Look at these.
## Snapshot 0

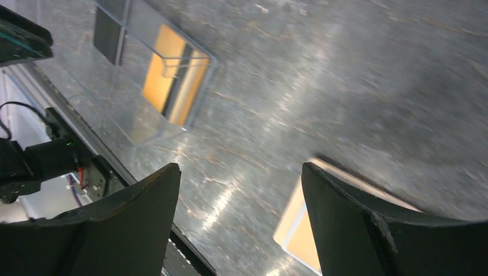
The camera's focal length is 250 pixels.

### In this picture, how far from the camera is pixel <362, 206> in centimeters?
approx. 8.2 centimeters

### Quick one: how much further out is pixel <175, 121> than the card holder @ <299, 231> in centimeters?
approx. 5.0 centimeters

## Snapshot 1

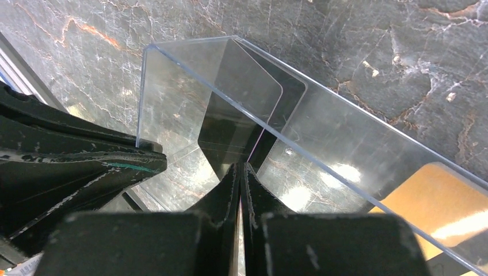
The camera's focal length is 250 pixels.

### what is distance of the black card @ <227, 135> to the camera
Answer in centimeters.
approx. 18.2 centimeters

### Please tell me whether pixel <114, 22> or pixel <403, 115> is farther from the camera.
pixel <114, 22>

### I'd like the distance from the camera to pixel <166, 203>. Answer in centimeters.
approx. 28.3 centimeters

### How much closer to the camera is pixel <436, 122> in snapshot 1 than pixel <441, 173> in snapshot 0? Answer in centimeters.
4.7 centimeters

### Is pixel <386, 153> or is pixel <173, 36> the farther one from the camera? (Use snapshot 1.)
pixel <173, 36>

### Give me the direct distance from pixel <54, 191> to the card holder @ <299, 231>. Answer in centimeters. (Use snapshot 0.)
approx. 61.2 centimeters

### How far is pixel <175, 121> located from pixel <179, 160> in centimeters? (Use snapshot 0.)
approx. 5.4 centimeters

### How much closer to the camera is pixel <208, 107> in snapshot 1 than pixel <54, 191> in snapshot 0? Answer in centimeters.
39.9 centimeters

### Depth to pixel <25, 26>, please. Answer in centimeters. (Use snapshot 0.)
approx. 19.6 centimeters

